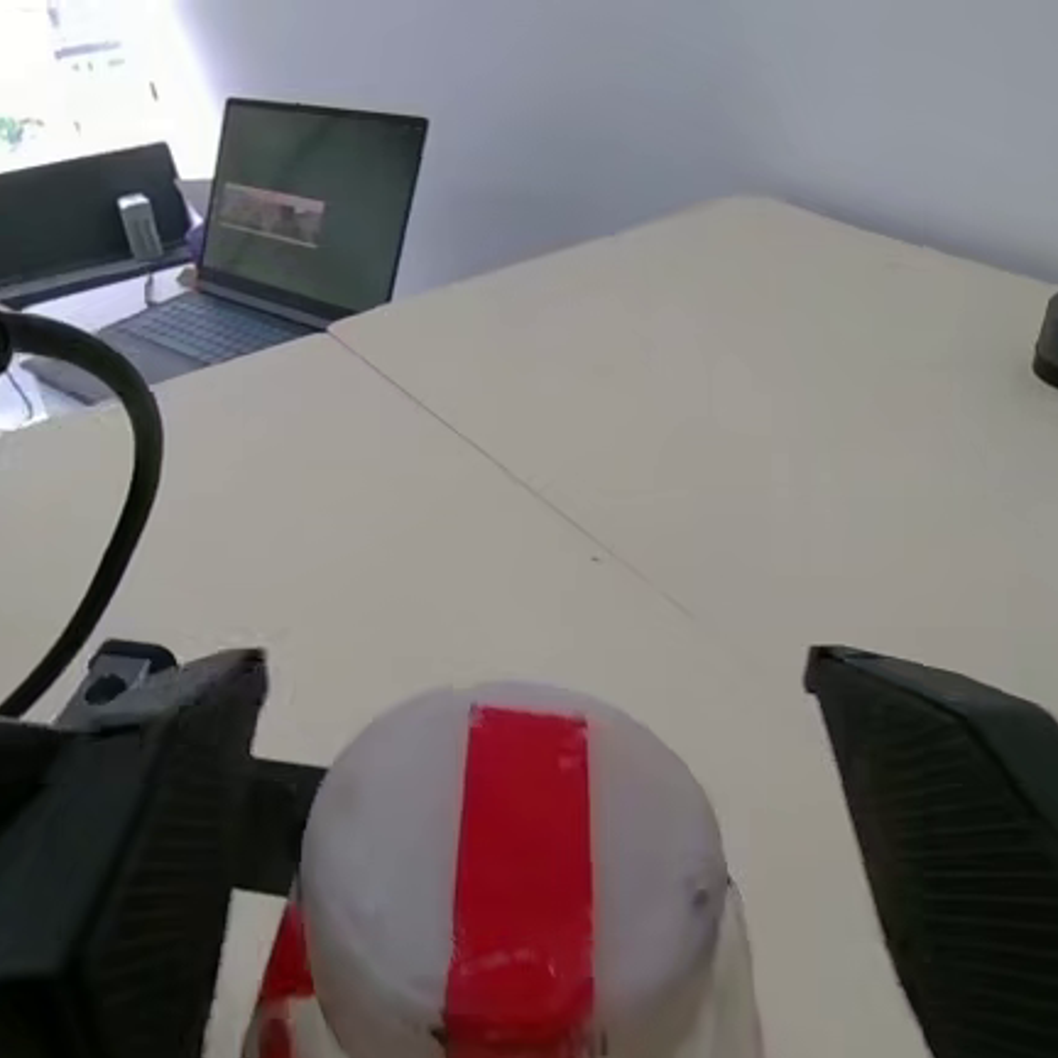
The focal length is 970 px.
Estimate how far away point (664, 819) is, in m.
0.086
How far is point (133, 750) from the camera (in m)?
0.074
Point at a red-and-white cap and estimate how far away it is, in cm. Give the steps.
Pixel: (517, 897)
Edges: (303, 873), (711, 953)
Size in the image = sqrt((711 - 303)^2 + (953 - 873)^2) = 416 px
Actual size: about 3.6 cm
Depth = focal length * actual size / size in the image = 970 * 3.6 / 416 = 8.4 cm
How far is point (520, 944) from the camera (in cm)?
7.6
